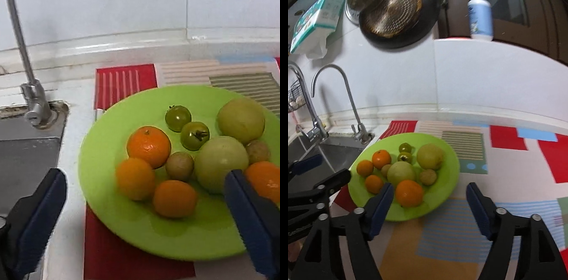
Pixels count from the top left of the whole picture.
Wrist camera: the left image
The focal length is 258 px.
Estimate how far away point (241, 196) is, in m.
0.09
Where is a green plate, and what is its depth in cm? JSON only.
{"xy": [190, 244], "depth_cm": 16.6}
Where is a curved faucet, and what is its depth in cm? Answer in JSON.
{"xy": [16, 21], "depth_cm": 25.1}
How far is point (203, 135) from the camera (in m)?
0.24
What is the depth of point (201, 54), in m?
0.39
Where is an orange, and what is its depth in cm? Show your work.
Pixel: (134, 178)
Endpoints: (133, 157), (137, 201)
Span in the image = √((137 - 133)² + (201 - 157)²) = 44 px
True span ≈ 3.6 cm
Depth = focal length · true span / span in the image = 258 · 3.6 / 44 = 21.1 cm
